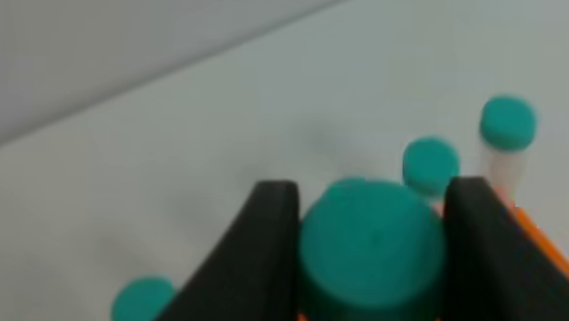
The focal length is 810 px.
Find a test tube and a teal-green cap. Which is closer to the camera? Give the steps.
Test tube: at (509, 121), depth ≈ 31.6 cm
Teal-green cap: at (372, 239), depth ≈ 10.6 cm
Comparison: 10.6 < 31.6
Closer to the camera: teal-green cap
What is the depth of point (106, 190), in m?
0.434
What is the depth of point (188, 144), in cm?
45.8
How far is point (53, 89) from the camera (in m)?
0.454
